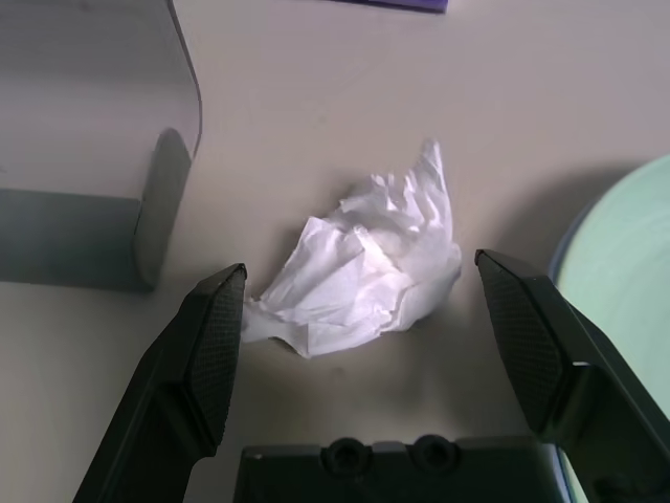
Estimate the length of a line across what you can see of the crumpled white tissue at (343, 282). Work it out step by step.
Actual size ≈ 7.5 cm
Edges: (257, 341), (450, 209)
Size in pixels = sqrt((450 - 257)^2 + (341 - 209)^2) = 234 px
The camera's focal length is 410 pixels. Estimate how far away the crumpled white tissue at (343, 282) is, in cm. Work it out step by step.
Depth = focal length * actual size / size in pixels = 410 * 7.5 / 234 = 13.1 cm
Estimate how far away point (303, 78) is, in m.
0.198
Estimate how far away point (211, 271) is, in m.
0.148
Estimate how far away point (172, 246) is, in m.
0.151
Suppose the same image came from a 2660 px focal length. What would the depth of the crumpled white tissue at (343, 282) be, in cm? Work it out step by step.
Depth = focal length * actual size / size in pixels = 2660 * 7.5 / 234 = 85.3 cm
